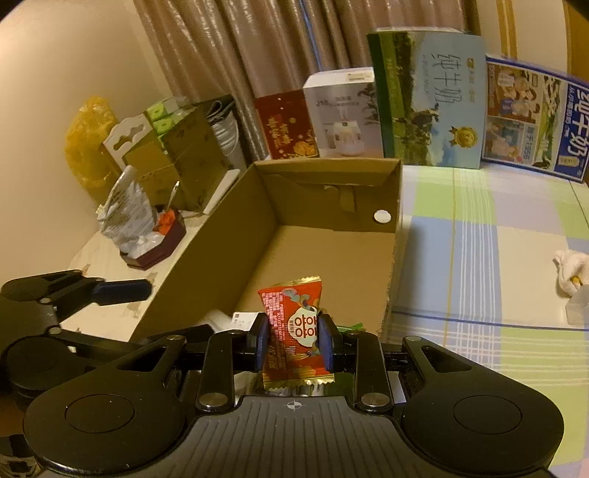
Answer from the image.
- camera-to-spot at x=282, y=136 distance (m): 0.539
- the spot at x=179, y=57 depth estimate (m): 1.308
- farther one between the spot at x=225, y=50 and the spot at x=374, y=218: spot at x=225, y=50
